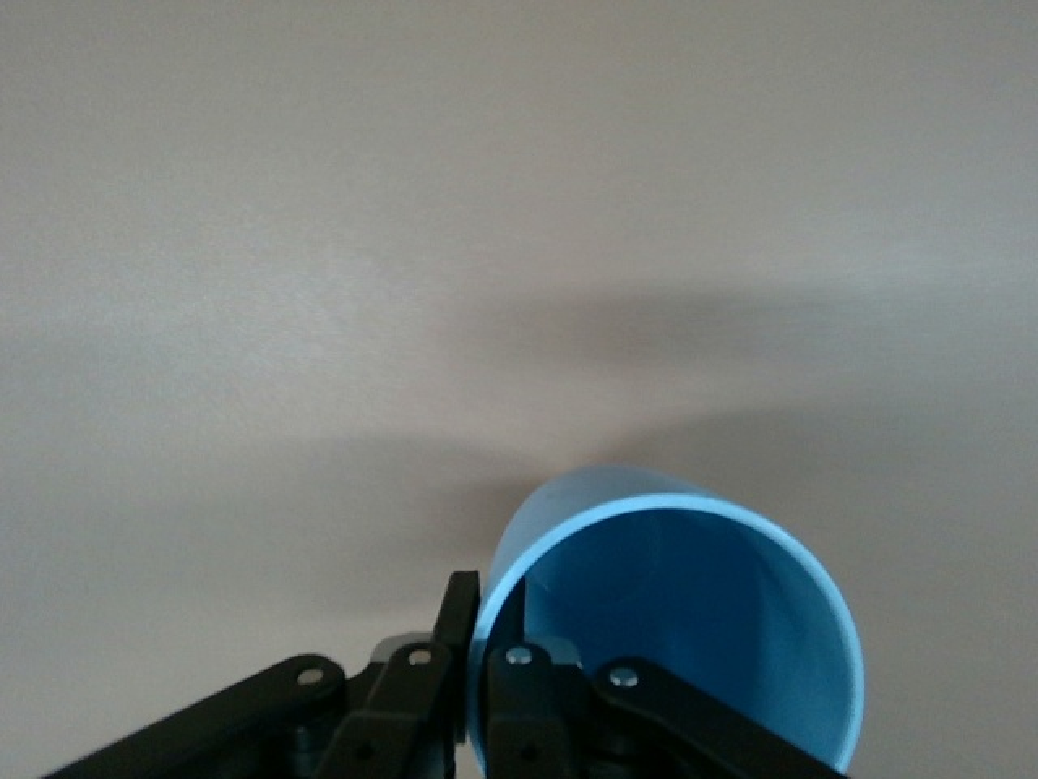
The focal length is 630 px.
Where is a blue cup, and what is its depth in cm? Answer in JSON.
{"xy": [639, 563], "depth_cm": 23.5}
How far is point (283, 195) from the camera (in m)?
0.24
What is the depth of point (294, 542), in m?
0.25
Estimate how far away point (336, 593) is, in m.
0.25
